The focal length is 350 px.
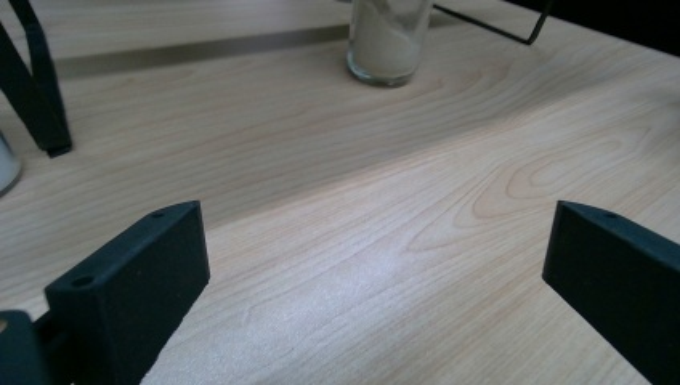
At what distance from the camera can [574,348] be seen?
0.166 metres

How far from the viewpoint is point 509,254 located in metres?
0.206

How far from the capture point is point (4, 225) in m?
0.183

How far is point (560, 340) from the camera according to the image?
0.552ft

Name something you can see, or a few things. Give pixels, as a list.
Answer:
- powder jar (388, 40)

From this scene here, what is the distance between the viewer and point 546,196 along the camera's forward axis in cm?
25.4

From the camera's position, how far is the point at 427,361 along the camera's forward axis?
0.509 feet

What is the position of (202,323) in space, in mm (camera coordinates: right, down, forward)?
(-61, 58, 154)

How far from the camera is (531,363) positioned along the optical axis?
0.528 feet

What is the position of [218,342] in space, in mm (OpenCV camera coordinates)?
(-52, 64, 149)

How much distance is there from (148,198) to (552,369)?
0.234 m

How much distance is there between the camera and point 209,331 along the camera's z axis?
0.500 ft
